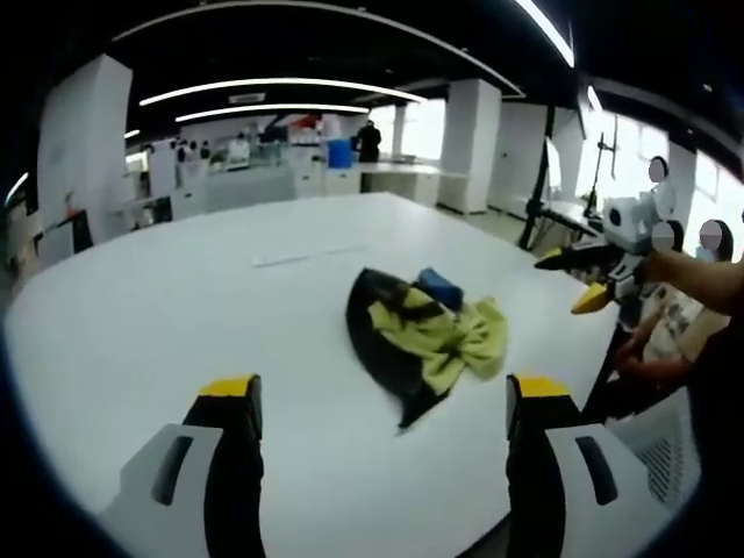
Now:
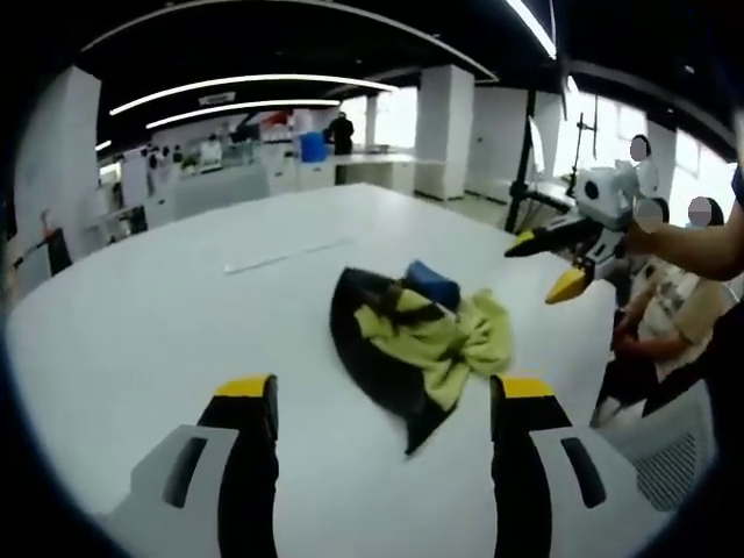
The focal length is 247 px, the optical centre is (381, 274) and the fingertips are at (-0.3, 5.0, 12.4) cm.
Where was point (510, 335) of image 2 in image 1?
[506, 338]
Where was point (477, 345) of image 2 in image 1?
[473, 344]
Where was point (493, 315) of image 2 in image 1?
[492, 320]
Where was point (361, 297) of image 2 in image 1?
[374, 294]
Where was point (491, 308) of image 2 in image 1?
[491, 314]
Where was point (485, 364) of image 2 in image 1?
[479, 361]
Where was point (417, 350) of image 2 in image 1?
[419, 342]
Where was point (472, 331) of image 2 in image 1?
[469, 331]
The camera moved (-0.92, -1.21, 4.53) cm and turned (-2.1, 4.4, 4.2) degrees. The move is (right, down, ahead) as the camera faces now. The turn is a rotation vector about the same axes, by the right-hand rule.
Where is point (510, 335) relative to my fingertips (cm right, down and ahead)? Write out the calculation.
Match in image 1: (506, 338)
Lens distortion: significant, but it mostly cancels in the depth
Corrected for the turn = (506, 338) rotated by (2.1, -4.4, -4.2) degrees = (486, 318)
Shift in x = 486 − 510 = -24 px
Pixels from centre = 486 − 381 = 105 px
Depth = (focal length × move right − pixels from centre × move ahead) / shift = (247 × (-0.92) − 105 × 4.53) / (-24) = (-227.24 − 475.65) / (-24) = -702.89 / (-24) = 29.3 cm
Right of the camera ≈ 17.4 cm
Down from the camera ≈ 8.2 cm
From the fingertips = (right, down, depth) − fingertips = (17.4, 8.2, 29.3) − (-0.3, 5.0, 12.4) = (17.7, 3.2, 16.9) cm
Between the fingers? no
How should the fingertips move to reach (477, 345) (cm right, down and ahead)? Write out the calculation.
Match in image 1: (473, 344)
Lens distortion: small
Corrected for the turn = (473, 344) rotated by (2.1, -4.4, -4.2) degrees = (456, 327)
Shift in x = 456 − 477 = -21 px
Pixels from centre = 456 − 381 = 75 px
Depth = (focal length × move right − pixels from centre × move ahead) / shift = (247 × (-0.92) − 75 × 4.53) / (-21) = (-227.24 − 339.75) / (-21) = -566.99 / (-21) = 27.0 cm
Right of the camera ≈ 11.4 cm
Down from the camera ≈ 8.5 cm
From the fingertips = (right, down, depth) − fingertips = (11.4, 8.5, 27.0) − (-0.3, 5.0, 12.4) = (11.7, 3.5, 14.6) cm
Between the fingers? no
